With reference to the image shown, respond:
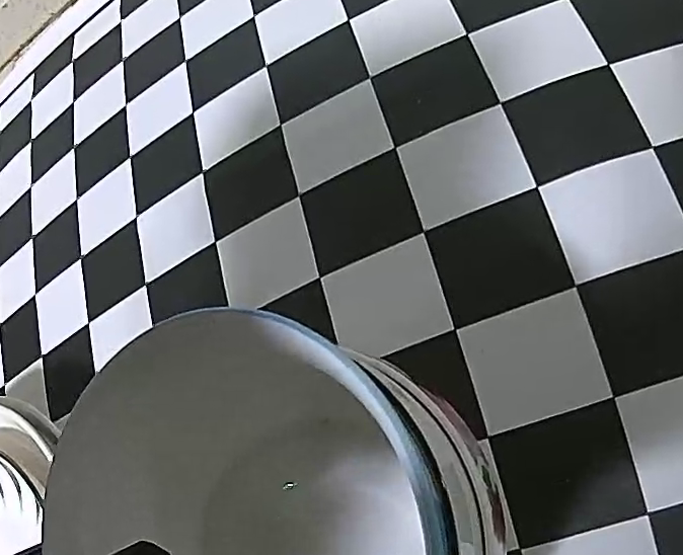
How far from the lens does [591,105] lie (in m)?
0.20

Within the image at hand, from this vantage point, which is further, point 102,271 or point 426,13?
point 102,271

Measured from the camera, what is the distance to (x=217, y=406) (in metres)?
0.15

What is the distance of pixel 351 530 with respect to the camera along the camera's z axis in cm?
14.5

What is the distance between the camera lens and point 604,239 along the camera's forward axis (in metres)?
0.19

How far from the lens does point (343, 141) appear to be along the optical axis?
9.58 inches

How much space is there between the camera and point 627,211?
18.6 centimetres

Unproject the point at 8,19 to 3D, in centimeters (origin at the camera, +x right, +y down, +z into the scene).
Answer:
(-24.1, -20.6, 38.6)

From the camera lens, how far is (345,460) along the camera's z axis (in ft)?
0.49

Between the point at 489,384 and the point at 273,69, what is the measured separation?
0.562ft

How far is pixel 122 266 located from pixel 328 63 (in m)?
0.13

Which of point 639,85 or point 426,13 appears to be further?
point 426,13

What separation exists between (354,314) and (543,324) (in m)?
0.07

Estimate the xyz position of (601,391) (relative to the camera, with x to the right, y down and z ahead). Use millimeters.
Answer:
(78, 32, 175)

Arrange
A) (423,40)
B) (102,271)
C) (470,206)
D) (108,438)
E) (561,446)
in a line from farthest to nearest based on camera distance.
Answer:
1. (102,271)
2. (423,40)
3. (470,206)
4. (561,446)
5. (108,438)

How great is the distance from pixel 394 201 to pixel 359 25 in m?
0.09

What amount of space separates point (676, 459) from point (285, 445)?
11.3 cm

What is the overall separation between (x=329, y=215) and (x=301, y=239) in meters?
0.01

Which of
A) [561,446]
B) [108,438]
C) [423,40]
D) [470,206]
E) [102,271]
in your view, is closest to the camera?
[108,438]

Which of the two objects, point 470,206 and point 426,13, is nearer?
point 470,206

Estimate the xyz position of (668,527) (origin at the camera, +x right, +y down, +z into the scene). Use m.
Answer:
(0.096, 0.069, 0.154)

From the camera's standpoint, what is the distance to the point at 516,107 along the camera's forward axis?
8.40 inches

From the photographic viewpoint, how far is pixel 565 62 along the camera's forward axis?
0.687 feet
